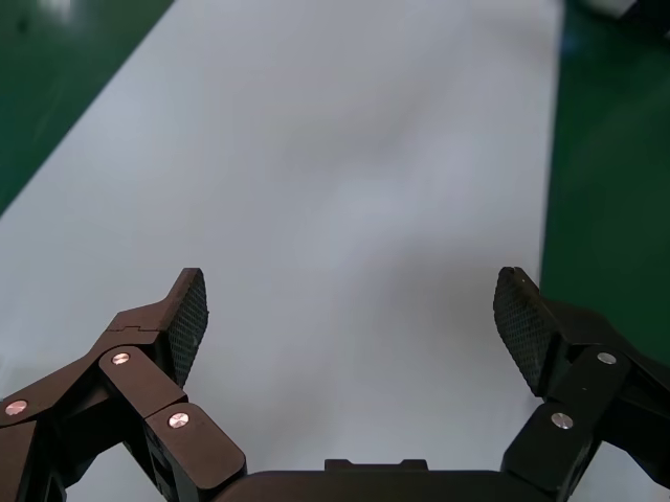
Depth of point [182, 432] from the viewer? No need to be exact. 8 centimeters.
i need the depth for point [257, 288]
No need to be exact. 45 centimeters.
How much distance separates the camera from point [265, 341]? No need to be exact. 42 centimeters.
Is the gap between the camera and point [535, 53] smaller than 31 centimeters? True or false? False.
